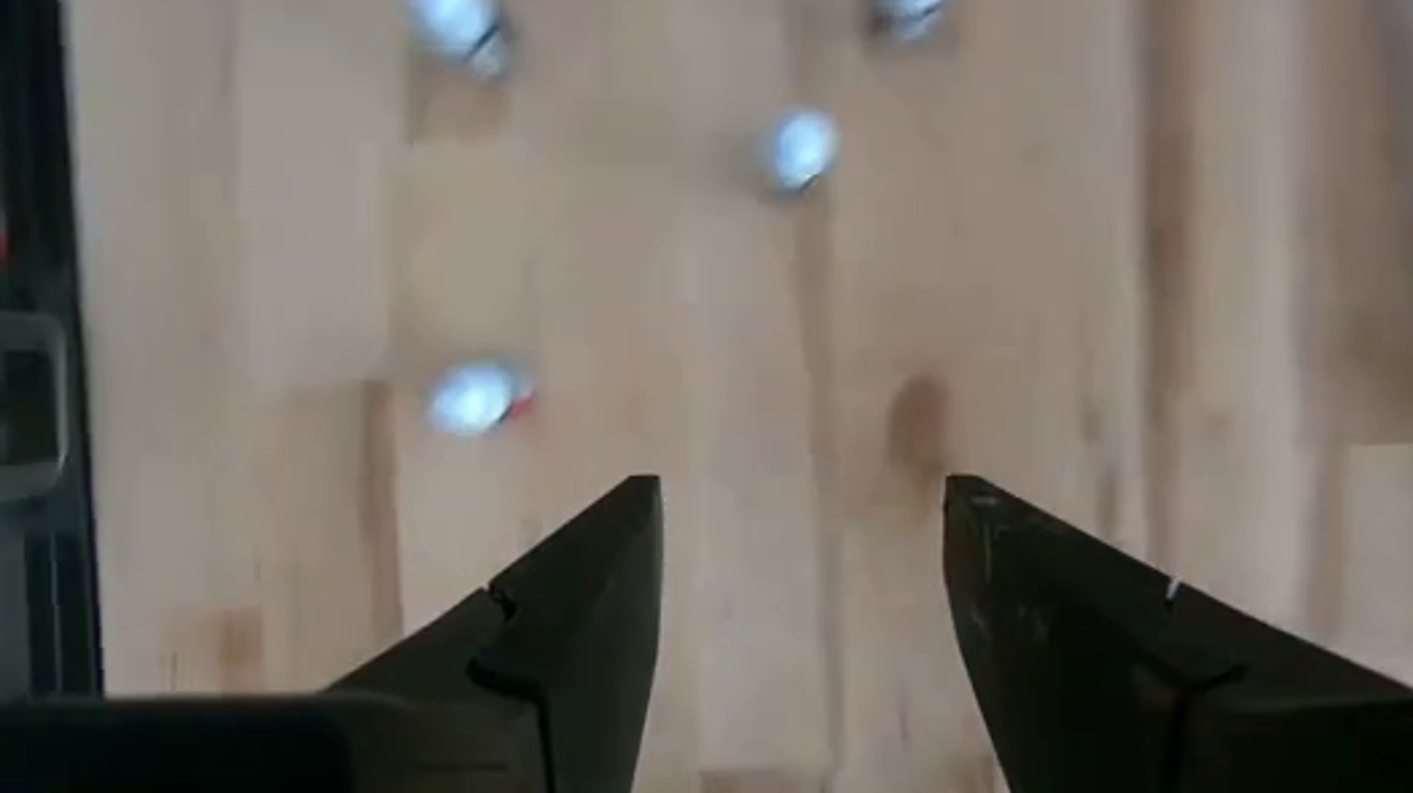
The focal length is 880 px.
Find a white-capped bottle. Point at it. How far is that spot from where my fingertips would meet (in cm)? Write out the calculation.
Where the fingertips would meet: at (812, 508), depth ≈ 10.9 cm
White-capped bottle: at (484, 393), depth ≈ 22.2 cm
Ahead = object depth − fingertip depth = 22.2 − 10.9 = 11.3 cm
Right of the fingertips ≈ -7.2 cm
Down from the fingertips ≈ -1.0 cm
Straight-line distance = √(ahead² + right² + down²) = √(11.3² + (-7.2)² + (-1.0)²) = 13.4 cm
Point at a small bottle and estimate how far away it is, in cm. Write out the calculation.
Pixel: (460, 22)
Opposite edges: (422, 39), (494, 3)
Size in pixels = √((494 − 422)² + (39 − 3)²) = 80 px
Real size ≈ 2.1 cm
Depth = focal length × real size / size in pixels = 880 × 2.1 / 80 = 23.1 cm
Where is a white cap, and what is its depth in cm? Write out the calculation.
Pixel: (807, 138)
Opposite edges: (803, 111), (803, 186)
Size in pixels = 186 − 111 = 75 px
Real size ≈ 1.8 cm
Depth = focal length × real size / size in pixels = 880 × 1.8 / 75 = 21.1 cm
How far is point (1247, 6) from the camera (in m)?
0.25
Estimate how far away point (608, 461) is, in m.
0.26
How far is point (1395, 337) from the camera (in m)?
0.25
